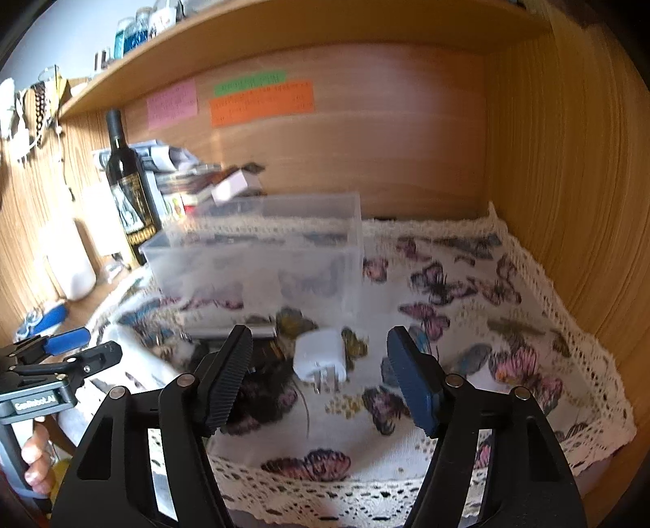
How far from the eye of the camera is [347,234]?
38.5 cm

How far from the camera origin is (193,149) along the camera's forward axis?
17.08 inches

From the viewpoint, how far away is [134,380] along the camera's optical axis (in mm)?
175

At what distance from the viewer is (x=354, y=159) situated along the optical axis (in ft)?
1.35

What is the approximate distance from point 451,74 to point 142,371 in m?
0.58

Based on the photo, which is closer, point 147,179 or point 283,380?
point 283,380

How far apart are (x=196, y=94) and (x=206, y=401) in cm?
53.3

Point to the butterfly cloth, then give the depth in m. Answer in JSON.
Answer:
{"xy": [467, 325], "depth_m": 0.212}

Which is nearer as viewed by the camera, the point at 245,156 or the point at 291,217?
the point at 291,217

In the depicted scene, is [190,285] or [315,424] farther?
[190,285]

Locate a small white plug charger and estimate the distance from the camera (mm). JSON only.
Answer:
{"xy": [321, 358], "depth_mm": 170}

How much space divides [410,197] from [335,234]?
0.17 meters

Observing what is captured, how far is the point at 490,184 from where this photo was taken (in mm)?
341

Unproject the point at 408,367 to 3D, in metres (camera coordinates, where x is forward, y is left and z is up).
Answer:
(0.080, -0.032, -0.035)

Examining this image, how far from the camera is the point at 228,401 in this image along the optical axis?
73mm

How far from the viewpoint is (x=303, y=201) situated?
1.149 ft

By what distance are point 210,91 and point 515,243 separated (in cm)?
57.6

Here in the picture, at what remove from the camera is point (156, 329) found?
235 mm

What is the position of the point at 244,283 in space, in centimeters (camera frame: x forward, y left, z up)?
(24.9, 7.7, -1.4)
